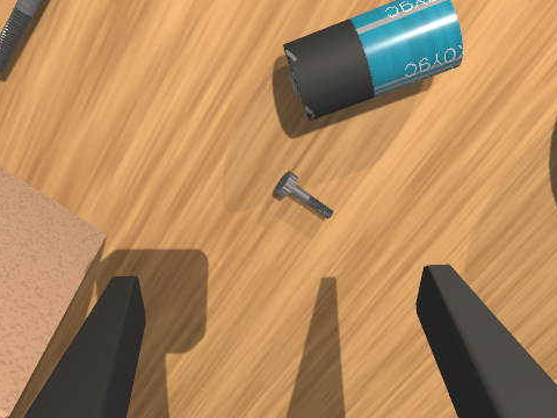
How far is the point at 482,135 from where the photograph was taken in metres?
0.192

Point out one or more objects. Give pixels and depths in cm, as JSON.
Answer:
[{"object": "bolt", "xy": [301, 194], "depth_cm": 19.2}, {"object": "battery", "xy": [374, 53], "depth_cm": 15.2}]

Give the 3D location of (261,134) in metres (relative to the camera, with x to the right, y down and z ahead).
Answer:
(-0.006, -0.028, 0.188)

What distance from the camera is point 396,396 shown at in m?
0.248

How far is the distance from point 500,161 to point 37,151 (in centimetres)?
17.5

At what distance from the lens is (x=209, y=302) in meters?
0.220

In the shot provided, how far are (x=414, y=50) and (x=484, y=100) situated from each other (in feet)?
0.160

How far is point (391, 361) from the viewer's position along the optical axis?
0.782 ft

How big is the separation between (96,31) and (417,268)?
0.154 meters

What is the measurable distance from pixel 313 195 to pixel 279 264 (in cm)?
3.4

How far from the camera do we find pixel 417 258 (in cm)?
21.4

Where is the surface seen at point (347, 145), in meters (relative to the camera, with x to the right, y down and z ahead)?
(0.026, -0.024, 0.191)

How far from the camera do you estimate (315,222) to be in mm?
205

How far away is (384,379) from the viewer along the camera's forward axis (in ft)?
0.796

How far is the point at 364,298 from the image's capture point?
0.222 m

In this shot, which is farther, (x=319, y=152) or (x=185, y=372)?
(x=185, y=372)
